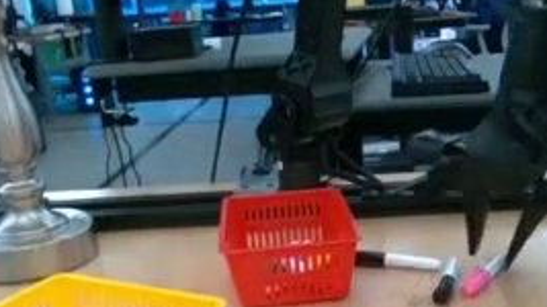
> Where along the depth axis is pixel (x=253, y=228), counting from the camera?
64.5cm.
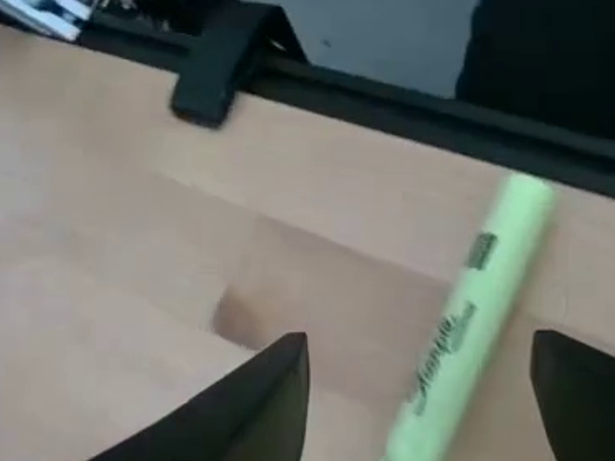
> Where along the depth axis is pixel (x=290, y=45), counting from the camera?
24.0cm.
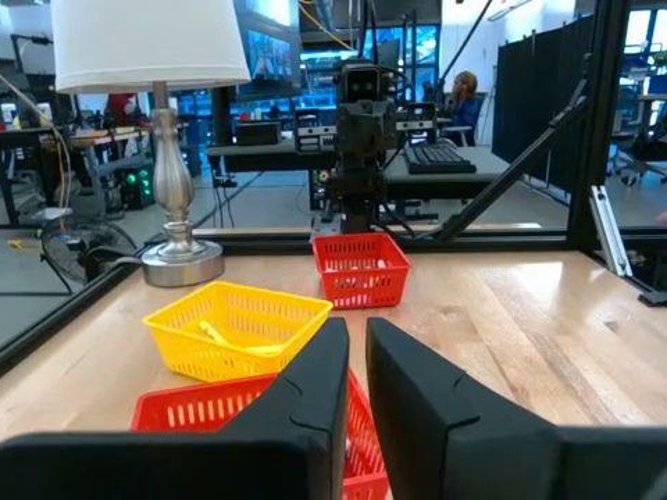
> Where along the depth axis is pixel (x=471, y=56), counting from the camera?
451.3cm.
